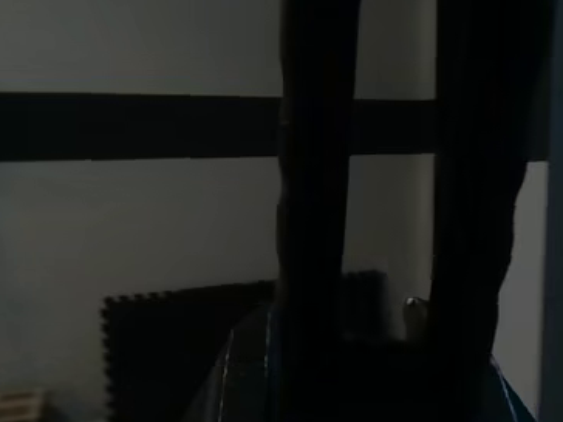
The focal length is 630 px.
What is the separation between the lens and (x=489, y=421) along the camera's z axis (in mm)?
72

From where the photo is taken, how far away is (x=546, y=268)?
33.62 inches

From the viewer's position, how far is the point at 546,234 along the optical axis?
85.0 centimetres

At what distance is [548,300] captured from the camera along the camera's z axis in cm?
85.8

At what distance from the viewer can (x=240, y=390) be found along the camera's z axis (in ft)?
0.230

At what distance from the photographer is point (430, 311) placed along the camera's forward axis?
0.071 m

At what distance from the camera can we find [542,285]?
859 mm

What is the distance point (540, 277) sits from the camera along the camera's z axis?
0.862 m
